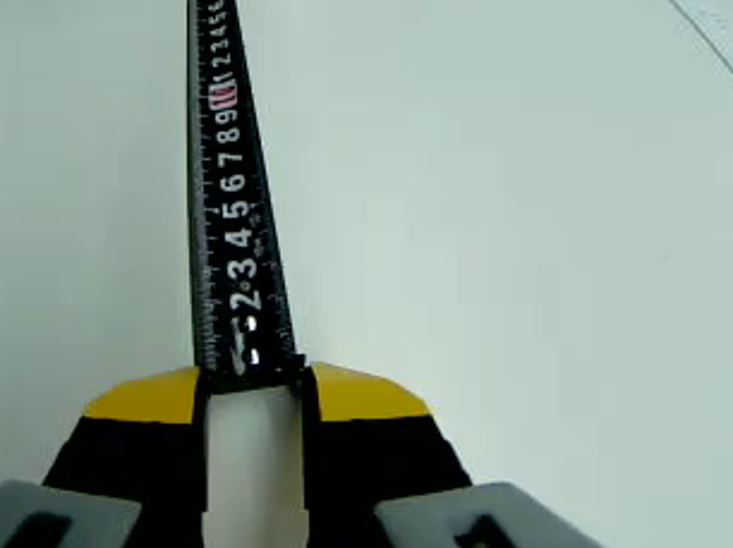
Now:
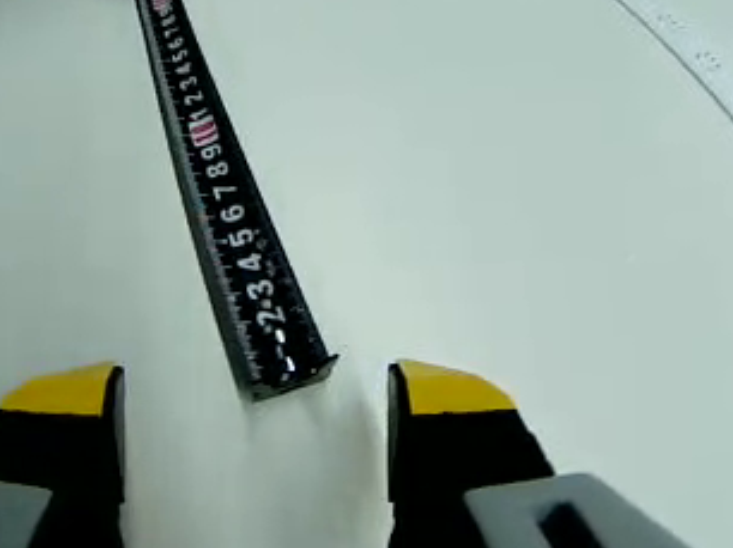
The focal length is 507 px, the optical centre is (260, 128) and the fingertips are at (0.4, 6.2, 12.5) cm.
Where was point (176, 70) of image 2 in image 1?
[210, 32]
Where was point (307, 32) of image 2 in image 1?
[360, 14]
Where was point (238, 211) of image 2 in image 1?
[239, 182]
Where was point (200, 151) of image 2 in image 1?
[214, 115]
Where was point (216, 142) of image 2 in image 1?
[233, 107]
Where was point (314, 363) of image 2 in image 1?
[280, 360]
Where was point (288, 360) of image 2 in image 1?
[254, 351]
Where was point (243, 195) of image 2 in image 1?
[247, 165]
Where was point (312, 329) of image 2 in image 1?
[286, 321]
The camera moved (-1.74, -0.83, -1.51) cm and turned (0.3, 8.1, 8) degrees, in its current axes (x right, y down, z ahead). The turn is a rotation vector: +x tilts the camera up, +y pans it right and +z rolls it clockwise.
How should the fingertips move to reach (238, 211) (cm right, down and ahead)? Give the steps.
Same point in image 1: (239, 182)
Lens distortion: small
Without the rotation = (239, 182) rotated by (-0.3, -8.1, -8) degrees = (175, 193)
Shift in x = 175 - 238 = -63 px
Pixels from centre = 175 - 260 = -85 px
Depth = (focal length * move right - pixels from centre * move ahead) / shift = (507 * (-1.74) - (-85) * (-1.51)) / (-63) = (-882.18 - 128.35) / (-63) = -1010.53 / (-63) = 16.0 cm
Right of the camera = (x - centre x) * depth / focal length = (238 - 260) * 16.0 / 507 = -0.7 cm
Down from the camera = (y - centre y) * depth / focal length = (211 - 128) * 16.0 / 507 = 2.6 cm
Offset = (right, down, depth) - fingertips = (-0.7, 2.6, 16.0) - (0.4, 6.2, 12.5) = (-1.1, -3.6, 3.5) cm
Would the fingertips close on that exact spot? no
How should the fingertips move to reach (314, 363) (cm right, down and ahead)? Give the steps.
Same point in image 1: (280, 360)
Lens distortion: significant, but it mostly cancels in the depth
Without the rotation = (280, 360) rotated by (-0.3, -8.1, -8) degrees = (241, 363)
Shift in x = 241 - 314 = -73 px
Pixels from centre = 241 - 260 = -19 px
Depth = (focal length * move right - pixels from centre * move ahead) / shift = (507 * (-1.74) - (-19) * (-1.51)) / (-73) = (-882.18 - 28.69) / (-73) = -910.87 / (-73) = 12.5 cm
Right of the camera: about 1.5 cm
Down from the camera: about 6.3 cm
Offset = (right, down, depth) - fingertips = (1.5, 6.3, 12.5) - (0.4, 6.2, 12.5) = (1.1, 0.1, 0.0) cm
Would the fingertips close on that exact spot? yes
